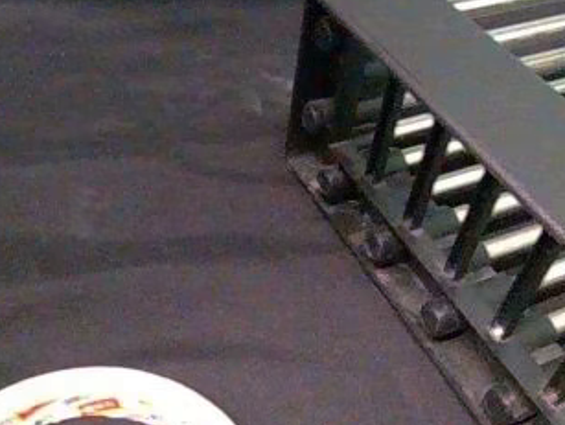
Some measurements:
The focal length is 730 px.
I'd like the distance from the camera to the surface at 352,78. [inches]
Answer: Approx. 9.6in
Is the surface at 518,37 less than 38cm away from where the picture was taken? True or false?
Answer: True
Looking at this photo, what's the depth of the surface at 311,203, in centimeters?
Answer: Approx. 26.5cm
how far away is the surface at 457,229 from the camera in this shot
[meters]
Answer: Approx. 0.234m
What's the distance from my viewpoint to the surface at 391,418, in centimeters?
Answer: Approx. 20.2cm
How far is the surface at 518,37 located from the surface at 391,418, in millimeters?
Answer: Approx. 153mm
